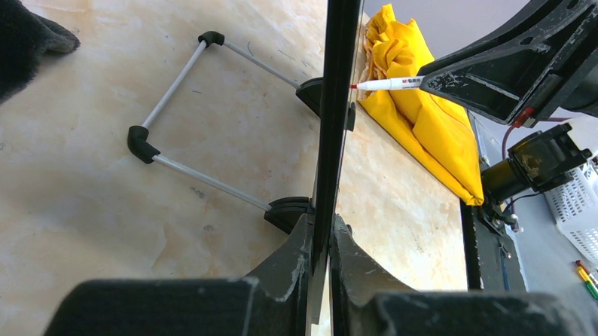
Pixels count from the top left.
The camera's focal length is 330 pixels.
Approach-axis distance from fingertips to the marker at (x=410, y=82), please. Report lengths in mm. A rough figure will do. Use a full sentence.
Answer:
In the gripper's forward direction, the gap from the tips to the marker at (x=410, y=82) measures 161 mm.
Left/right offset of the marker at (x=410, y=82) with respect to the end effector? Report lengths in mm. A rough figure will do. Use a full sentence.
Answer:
For the fingers to line up with the marker at (x=410, y=82), the hand should shift 75 mm to the right.
